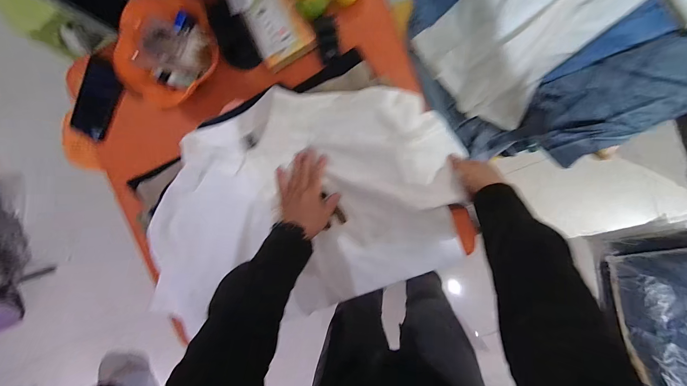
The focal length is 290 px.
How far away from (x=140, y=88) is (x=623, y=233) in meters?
1.629

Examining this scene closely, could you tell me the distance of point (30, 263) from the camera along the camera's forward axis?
142.1cm

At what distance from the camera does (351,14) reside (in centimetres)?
51.8

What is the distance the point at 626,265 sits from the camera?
3.265 feet

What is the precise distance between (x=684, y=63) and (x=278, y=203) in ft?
2.079

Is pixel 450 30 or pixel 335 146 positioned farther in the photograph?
pixel 450 30

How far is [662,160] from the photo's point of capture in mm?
1086

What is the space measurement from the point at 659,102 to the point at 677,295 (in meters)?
0.910

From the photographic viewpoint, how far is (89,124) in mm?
659

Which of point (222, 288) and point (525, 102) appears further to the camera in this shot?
point (525, 102)

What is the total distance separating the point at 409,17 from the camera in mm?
710

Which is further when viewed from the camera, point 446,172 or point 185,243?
point 185,243

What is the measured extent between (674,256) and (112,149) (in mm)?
1613

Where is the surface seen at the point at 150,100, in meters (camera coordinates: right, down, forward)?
(-0.396, -0.190, 0.592)

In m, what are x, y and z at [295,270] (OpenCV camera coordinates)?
(-0.075, 0.122, 0.452)

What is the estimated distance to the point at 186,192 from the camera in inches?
21.44

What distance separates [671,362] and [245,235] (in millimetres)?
1398

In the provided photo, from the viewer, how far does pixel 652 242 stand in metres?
1.005

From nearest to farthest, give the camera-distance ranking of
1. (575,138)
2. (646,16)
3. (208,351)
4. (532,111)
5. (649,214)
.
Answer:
(208,351), (646,16), (575,138), (532,111), (649,214)

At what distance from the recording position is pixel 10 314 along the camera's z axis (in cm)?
140.8

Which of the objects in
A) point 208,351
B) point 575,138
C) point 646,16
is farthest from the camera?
point 575,138

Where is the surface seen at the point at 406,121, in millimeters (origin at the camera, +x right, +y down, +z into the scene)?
(105, -119, 480)
